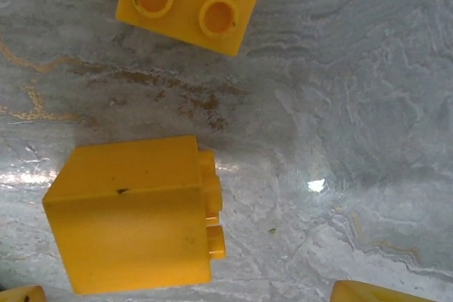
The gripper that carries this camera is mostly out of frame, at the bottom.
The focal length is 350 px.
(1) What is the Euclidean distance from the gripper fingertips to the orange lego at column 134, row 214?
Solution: Close to 3.0 centimeters.
